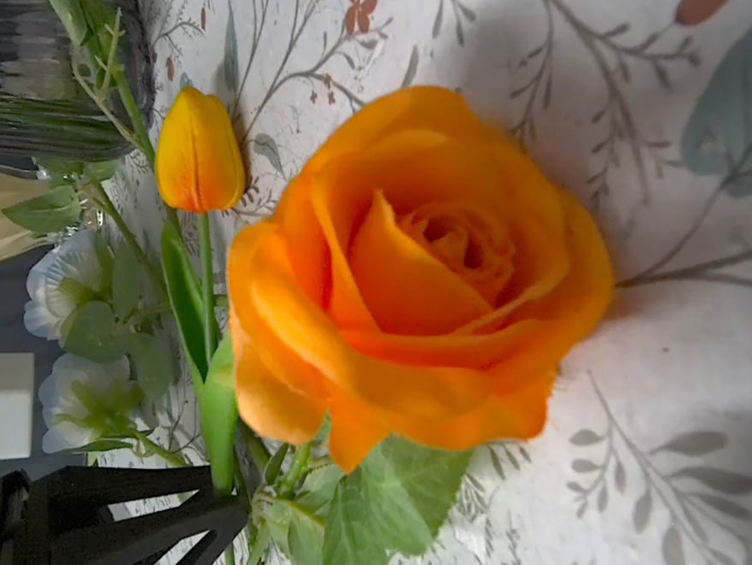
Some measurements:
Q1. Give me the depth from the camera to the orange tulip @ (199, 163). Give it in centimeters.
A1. 22 centimeters.

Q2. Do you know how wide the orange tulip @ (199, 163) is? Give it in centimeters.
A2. 3 centimeters.

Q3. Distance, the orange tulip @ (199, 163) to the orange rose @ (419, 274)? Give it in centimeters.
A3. 15 centimeters.

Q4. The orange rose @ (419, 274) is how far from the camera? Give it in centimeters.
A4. 10 centimeters.

